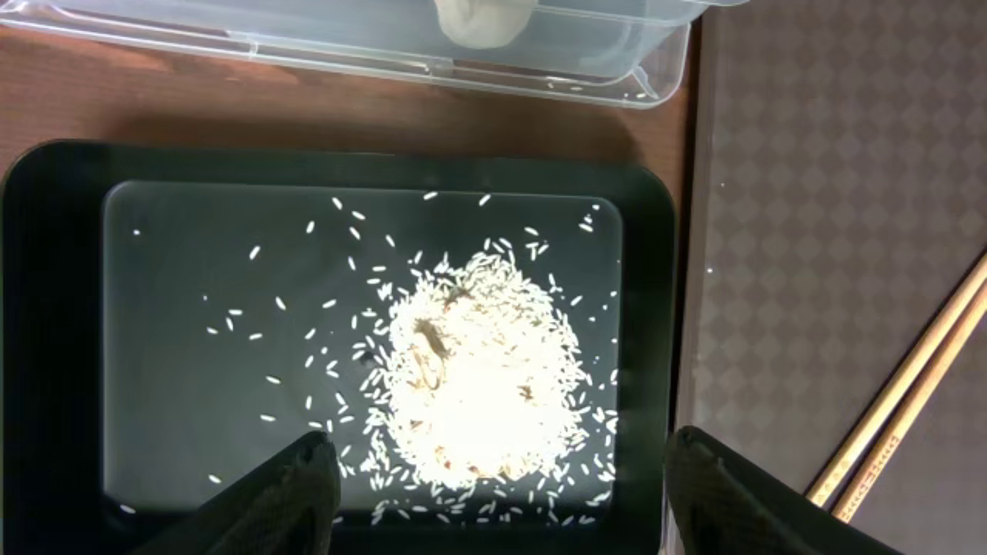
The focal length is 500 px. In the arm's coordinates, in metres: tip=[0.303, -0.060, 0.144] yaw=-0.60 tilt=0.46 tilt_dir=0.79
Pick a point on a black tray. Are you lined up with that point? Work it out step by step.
Black tray: at (64, 178)
Spot straight below the gripper: (467, 345)
Error right in the picture: about -0.168 m
Error up in the picture: about 0.073 m
Picture right, in the arm's axes = (cos(yaw), sin(yaw)) = (cos(-0.60), sin(-0.60)) = (0.825, -0.565)
Picture up, in the arm's axes = (-sin(yaw), cos(yaw)) = (0.565, 0.825)
Move = error right * picture right + error up * picture up = -0.168 * (0.825, -0.565) + 0.073 * (0.565, 0.825) = (-0.097, 0.155) m
New position = tip + move = (0.303, -0.060) + (-0.097, 0.155) = (0.206, 0.095) m
Distance to move = sqrt((-0.097)^2 + 0.155^2) = 0.183 m
Lined up (within 0.02 m)? 0.183 >= 0.02, so no
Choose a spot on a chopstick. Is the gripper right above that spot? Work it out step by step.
Chopstick: at (852, 449)
Spot straight below the gripper: (467, 345)
Error right in the picture: about 0.201 m
Error up in the picture: about -0.055 m
Picture right, in the arm's axes = (cos(yaw), sin(yaw)) = (cos(-0.60), sin(-0.60)) = (0.825, -0.565)
Picture up, in the arm's axes = (-sin(yaw), cos(yaw)) = (0.565, 0.825)
Move = error right * picture right + error up * picture up = 0.201 * (0.825, -0.565) + (-0.055) * (0.565, 0.825) = (0.135, -0.159) m
New position = tip + move = (0.303, -0.060) + (0.135, -0.159) = (0.438, -0.219) m
Distance to move = sqrt(0.135^2 + (-0.159)^2) = 0.209 m
Lined up (within 0.02 m)? 0.209 >= 0.02, so no
